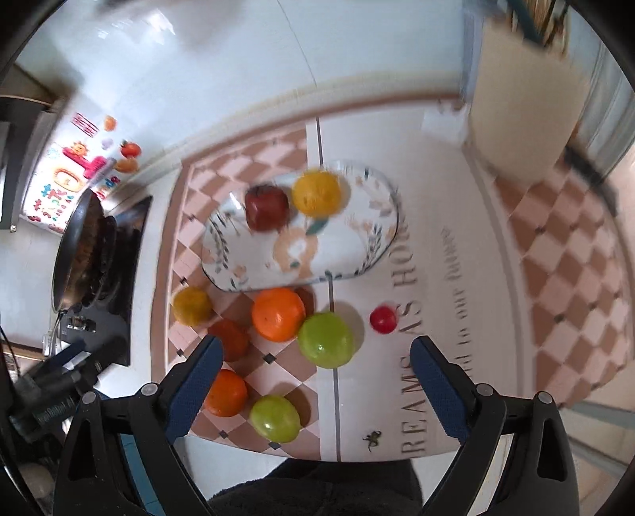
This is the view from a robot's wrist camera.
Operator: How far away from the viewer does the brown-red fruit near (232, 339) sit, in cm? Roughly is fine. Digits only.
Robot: 27
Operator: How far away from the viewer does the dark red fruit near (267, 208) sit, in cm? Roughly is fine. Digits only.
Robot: 28
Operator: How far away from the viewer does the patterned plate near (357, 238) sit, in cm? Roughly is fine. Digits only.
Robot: 29
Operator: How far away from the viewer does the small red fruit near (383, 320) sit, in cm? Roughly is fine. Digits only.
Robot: 24
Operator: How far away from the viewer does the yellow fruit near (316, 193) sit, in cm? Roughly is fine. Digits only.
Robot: 26
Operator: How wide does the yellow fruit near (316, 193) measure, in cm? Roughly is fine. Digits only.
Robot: 6
